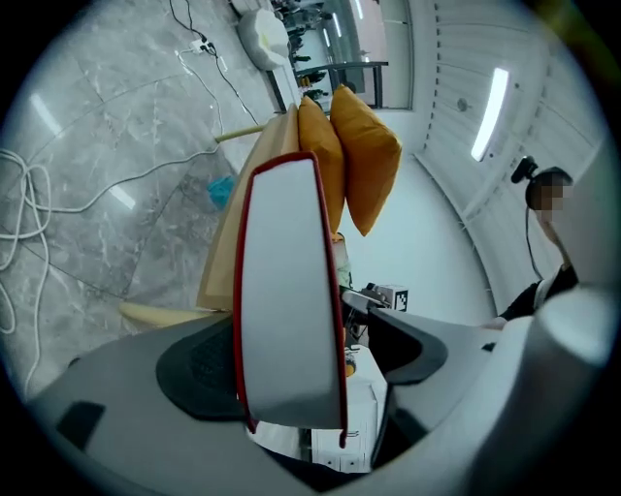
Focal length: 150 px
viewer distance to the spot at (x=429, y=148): 7.4 ft
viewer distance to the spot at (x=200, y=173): 1.7 ft
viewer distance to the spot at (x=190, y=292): 1.4 ft
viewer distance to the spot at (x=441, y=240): 5.8 ft
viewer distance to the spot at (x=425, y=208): 6.8 ft
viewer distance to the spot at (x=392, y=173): 1.0 ft
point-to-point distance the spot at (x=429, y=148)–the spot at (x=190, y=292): 13.7 ft
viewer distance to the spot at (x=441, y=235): 5.9 ft
